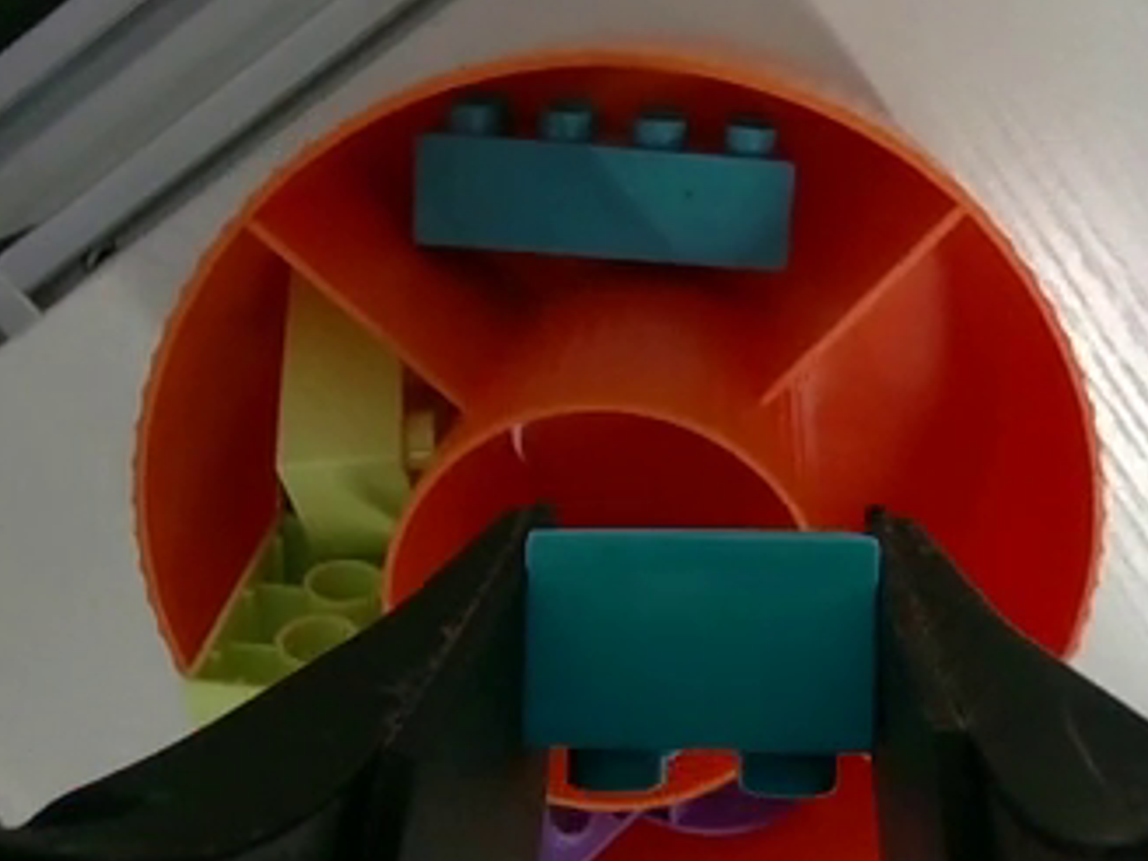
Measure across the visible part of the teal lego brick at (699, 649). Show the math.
Actual size ≈ 1.9 cm
Edges: (698, 748), (702, 535)
Apparent size = √((702 - 698)² + (748 - 535)²) = 213 px
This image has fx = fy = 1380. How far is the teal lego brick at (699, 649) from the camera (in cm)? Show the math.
Depth = focal length · actual size / apparent size = 1380 · 1.9 / 213 = 12.3 cm
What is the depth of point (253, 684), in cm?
20.0
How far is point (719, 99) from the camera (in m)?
0.23
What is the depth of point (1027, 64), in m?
0.28
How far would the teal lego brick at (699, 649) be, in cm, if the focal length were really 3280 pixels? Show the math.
Depth = focal length · actual size / apparent size = 3280 · 1.9 / 213 = 29.3 cm
